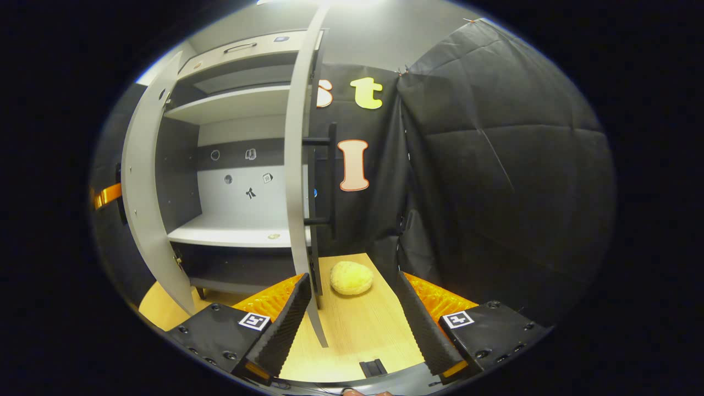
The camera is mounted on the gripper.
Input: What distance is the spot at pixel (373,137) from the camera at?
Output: Roughly 84.7 centimetres from the viewpoint.
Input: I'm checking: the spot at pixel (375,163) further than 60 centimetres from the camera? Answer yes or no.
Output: yes
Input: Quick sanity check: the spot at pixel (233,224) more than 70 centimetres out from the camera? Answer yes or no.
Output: no
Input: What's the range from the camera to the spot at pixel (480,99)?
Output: About 34.2 centimetres.
